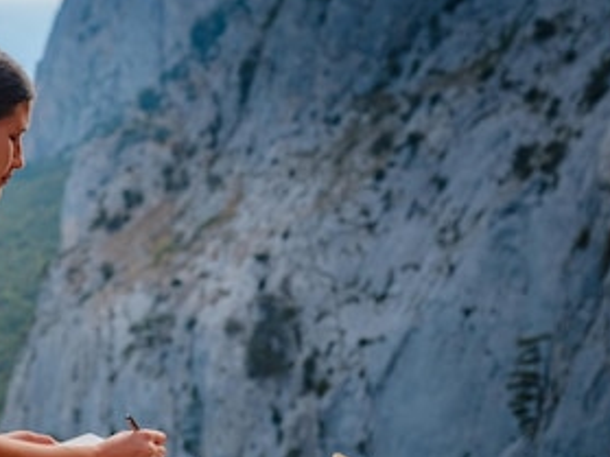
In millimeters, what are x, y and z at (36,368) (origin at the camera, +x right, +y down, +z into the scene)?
(-13185, 6864, 51929)

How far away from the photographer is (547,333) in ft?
104

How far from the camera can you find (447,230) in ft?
124

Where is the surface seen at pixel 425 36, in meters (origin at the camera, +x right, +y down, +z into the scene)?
(5.00, -8.09, 46.48)

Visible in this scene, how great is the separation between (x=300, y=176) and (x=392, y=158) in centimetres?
528

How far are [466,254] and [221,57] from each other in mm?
25005

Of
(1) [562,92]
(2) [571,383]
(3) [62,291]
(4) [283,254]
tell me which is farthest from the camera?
(3) [62,291]

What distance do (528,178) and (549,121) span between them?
215 cm

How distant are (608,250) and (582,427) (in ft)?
18.4

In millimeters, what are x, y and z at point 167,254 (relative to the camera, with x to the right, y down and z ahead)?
(-6304, 1198, 49048)

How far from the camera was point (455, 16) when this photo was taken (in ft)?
150

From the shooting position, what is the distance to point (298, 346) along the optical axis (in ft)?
135

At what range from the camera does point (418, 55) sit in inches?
1813

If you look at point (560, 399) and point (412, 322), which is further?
point (412, 322)

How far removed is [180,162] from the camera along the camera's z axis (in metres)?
54.9

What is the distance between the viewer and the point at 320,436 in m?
38.8

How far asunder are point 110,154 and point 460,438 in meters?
40.9

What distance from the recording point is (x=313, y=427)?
39.2m

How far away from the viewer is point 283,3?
54060 millimetres

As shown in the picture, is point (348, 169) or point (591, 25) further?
point (348, 169)

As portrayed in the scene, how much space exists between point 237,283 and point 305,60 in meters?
12.1

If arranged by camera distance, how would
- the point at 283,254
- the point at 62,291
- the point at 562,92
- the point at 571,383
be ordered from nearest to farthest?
the point at 571,383
the point at 562,92
the point at 283,254
the point at 62,291

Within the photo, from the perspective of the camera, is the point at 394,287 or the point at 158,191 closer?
the point at 394,287
